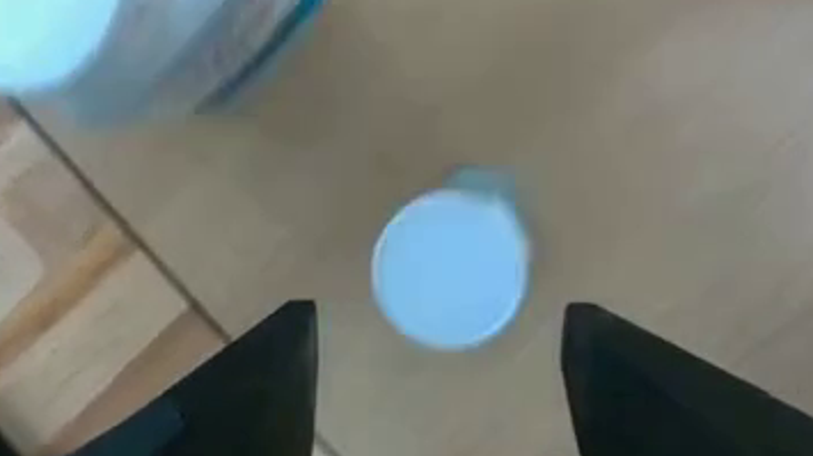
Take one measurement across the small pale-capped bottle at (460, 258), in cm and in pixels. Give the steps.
Real size ≈ 2.8 cm
Endpoints: (372, 258), (530, 258)
Apparent size = 530 - 372 = 158 px
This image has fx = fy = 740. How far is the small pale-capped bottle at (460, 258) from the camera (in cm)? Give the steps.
Distance from the camera = focal length · real size / apparent size = 740 · 2.8 / 158 = 13.1 cm
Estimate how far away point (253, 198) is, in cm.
20.3
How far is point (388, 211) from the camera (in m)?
0.196
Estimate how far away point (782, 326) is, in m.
0.183
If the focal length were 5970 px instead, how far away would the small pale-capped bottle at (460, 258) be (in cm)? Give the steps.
Distance from the camera = focal length · real size / apparent size = 5970 · 2.8 / 158 = 105.8 cm
